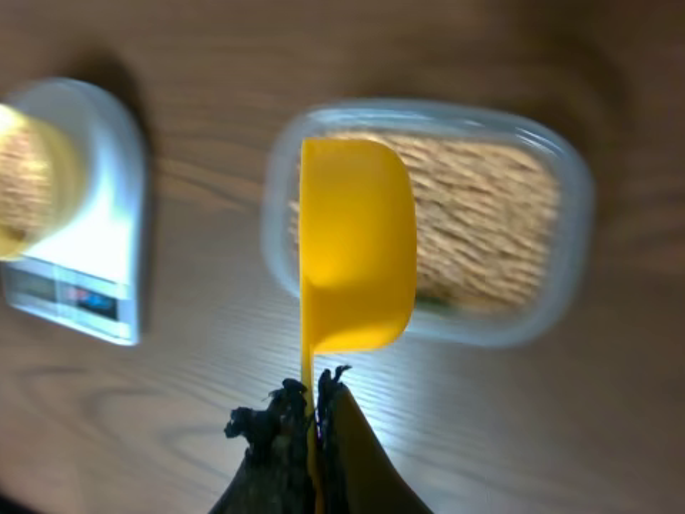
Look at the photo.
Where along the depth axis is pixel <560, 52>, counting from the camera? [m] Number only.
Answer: 0.280
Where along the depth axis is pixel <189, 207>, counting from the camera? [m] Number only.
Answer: 0.372
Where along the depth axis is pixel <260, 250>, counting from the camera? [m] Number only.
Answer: 0.358
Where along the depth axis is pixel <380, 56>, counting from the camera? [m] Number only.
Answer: 0.309
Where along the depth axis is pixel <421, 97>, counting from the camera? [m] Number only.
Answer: 0.306
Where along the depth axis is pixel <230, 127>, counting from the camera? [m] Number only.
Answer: 0.349
